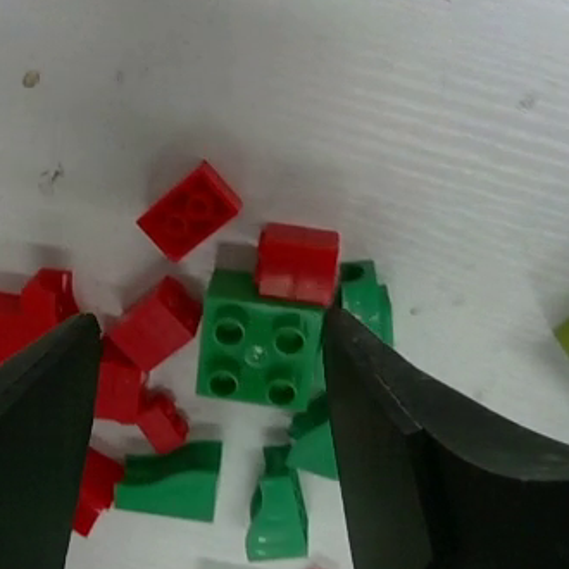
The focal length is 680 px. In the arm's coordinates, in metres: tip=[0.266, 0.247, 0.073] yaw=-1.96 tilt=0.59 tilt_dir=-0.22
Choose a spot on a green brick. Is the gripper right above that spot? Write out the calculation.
Green brick: pixel (259, 343)
Going straight down, the gripper lands at: (235, 256)
Gap right in the image: about 0.009 m
Gap up in the image: about -0.018 m
Image right, in the arm's axes = (cos(yaw), sin(yaw)) = (cos(-1.96), sin(-1.96)) = (-0.379, -0.925)
Image up, in the arm's axes = (-sin(yaw), cos(yaw)) = (0.925, -0.379)
Move = gap right * image right + gap up * image up = 0.009 * (-0.379, -0.925) + (-0.018) * (0.925, -0.379) = (-0.020, -0.002) m
New position = tip + move = (0.266, 0.247) + (-0.020, -0.002) = (0.246, 0.245) m
Distance to move = sqrt((-0.020)^2 + (-0.002)^2) = 0.02010 m
Lined up (within 0.02 m)? 0.02010 >= 0.02, so no
